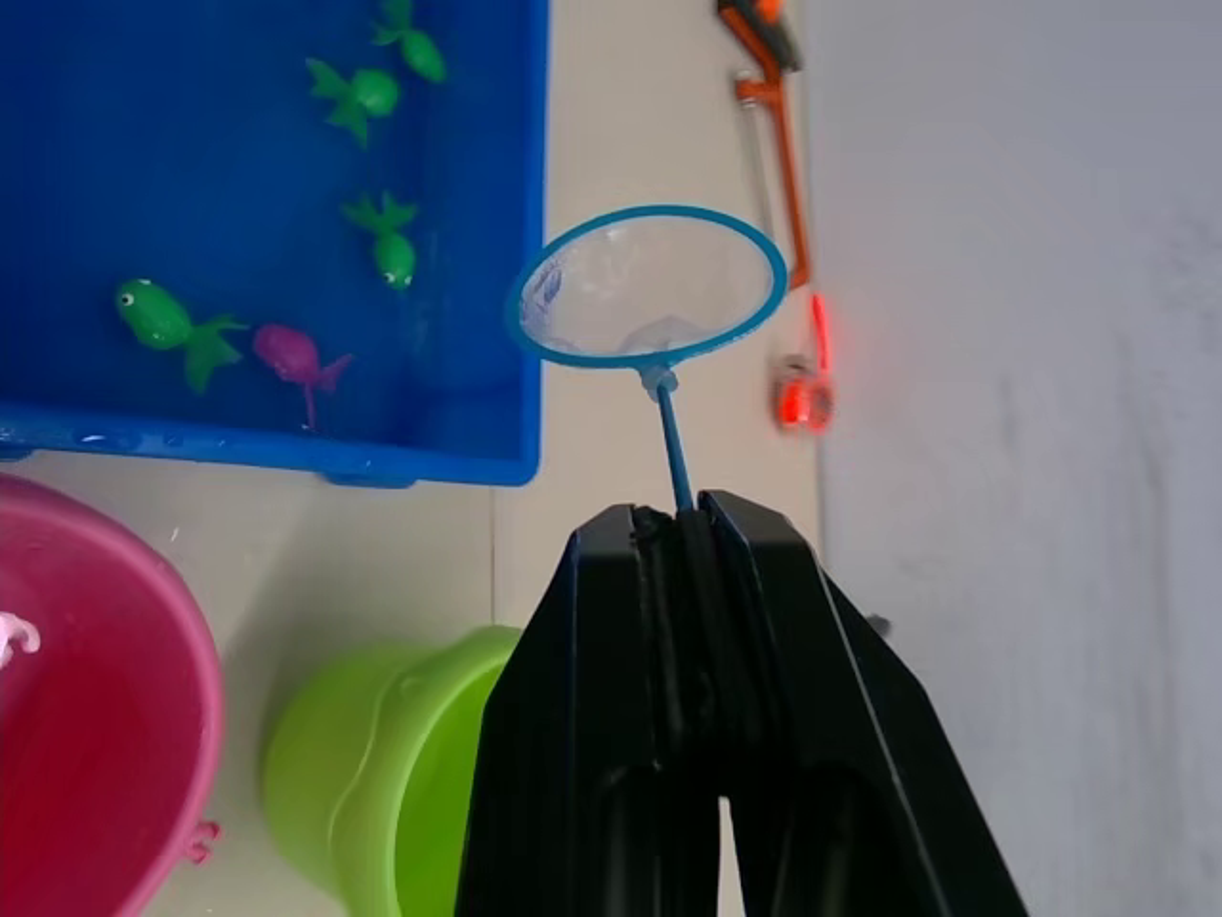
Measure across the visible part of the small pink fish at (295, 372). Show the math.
Physical size ≈ 3.1 cm
Opposite edges: (254, 350), (331, 392)
Size in the image = √((331 - 254)² + (392 - 350)²) = 88 px
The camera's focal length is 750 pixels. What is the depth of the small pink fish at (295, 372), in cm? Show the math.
Distance = focal length × physical size / size in the image = 750 × 3.1 / 88 = 26.4 cm
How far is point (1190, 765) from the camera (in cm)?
50.9
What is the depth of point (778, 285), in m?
0.210
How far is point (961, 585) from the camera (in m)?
0.601
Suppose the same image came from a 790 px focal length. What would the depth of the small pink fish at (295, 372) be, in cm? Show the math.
Distance = focal length × physical size / size in the image = 790 × 3.1 / 88 = 27.8 cm
